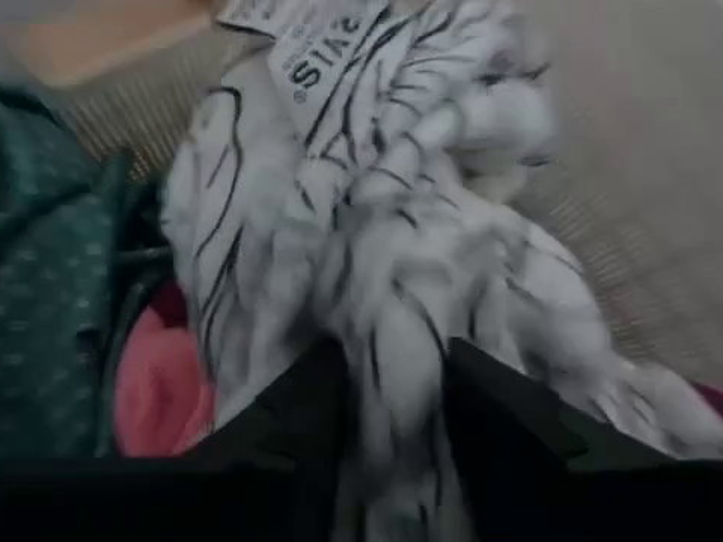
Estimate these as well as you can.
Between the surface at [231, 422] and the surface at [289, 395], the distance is 1 cm.
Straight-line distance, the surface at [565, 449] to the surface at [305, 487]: 3 cm.
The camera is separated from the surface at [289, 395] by 8 cm.
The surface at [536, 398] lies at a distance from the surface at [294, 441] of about 4 cm.
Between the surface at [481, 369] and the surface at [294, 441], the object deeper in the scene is the surface at [481, 369].
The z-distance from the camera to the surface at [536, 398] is 8 cm.
